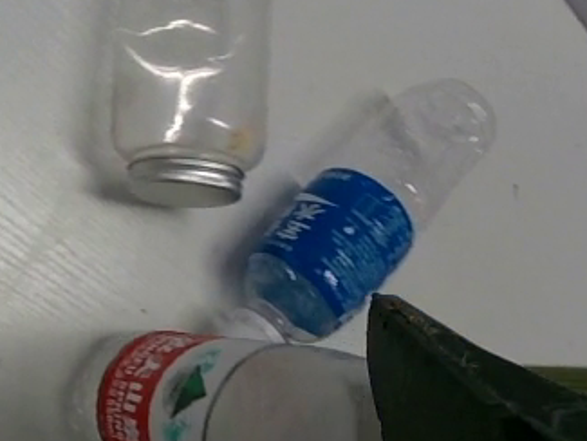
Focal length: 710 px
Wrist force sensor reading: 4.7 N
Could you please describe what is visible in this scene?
Three clear containers lie on a pale surface: a jar with a silver lid, a bottle with a blue label, and a bottle with a red, white and green label. A dark object, probably part of the gripper, reaches in from the lower right.
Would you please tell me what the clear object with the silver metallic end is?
A clear jar with a lid
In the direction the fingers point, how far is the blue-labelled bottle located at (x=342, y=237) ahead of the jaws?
5.3 inches.
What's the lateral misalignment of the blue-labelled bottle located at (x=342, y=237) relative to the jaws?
Right: 3.0 inches.
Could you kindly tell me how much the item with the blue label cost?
Sorry, the photo can't tell me that.
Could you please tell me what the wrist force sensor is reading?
4.7 N
